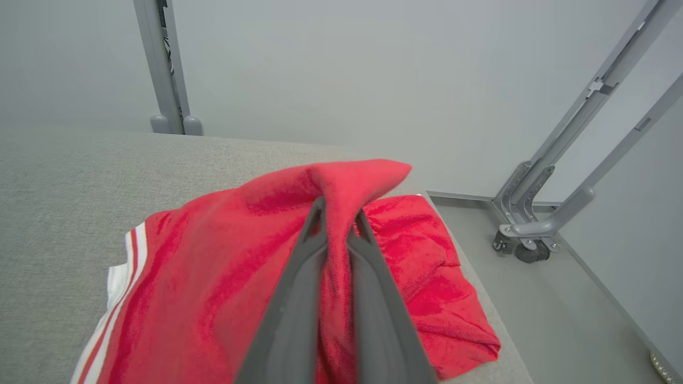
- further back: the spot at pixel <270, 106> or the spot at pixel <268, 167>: the spot at pixel <270, 106>
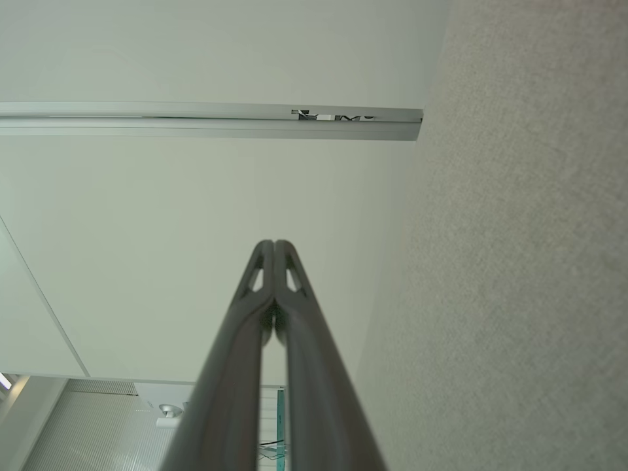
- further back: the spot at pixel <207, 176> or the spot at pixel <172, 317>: the spot at pixel <172, 317>
